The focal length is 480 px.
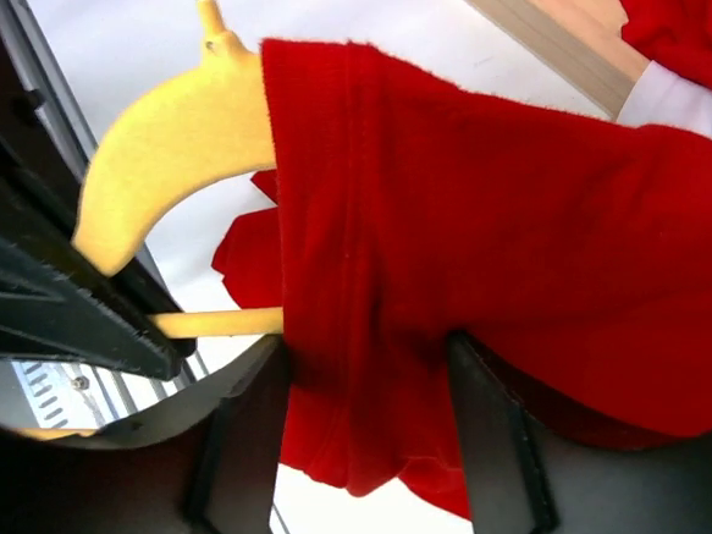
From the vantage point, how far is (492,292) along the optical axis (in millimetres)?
128

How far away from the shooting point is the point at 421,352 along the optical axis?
0.140 meters

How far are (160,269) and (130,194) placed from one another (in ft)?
1.009

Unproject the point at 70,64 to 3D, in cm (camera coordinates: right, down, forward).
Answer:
(-26.1, -18.5, 44.6)

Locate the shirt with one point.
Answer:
(491,247)

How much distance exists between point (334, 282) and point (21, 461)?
8.6 centimetres

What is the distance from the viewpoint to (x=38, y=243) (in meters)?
0.126

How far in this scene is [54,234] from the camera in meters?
0.135

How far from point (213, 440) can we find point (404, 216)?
6.5 cm

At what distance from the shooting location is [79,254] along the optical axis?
0.451 feet

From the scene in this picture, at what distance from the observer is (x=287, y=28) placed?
0.407 meters

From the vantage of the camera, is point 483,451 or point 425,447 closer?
point 483,451

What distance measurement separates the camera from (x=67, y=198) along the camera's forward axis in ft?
0.462

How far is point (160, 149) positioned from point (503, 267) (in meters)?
0.089

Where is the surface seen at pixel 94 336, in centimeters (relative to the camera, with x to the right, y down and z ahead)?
(-7.4, 2.0, 13.7)

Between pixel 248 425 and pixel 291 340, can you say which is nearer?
pixel 248 425

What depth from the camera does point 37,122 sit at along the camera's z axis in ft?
0.461

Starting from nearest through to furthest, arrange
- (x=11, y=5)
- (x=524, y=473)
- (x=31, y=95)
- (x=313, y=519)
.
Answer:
(x=524, y=473)
(x=31, y=95)
(x=313, y=519)
(x=11, y=5)
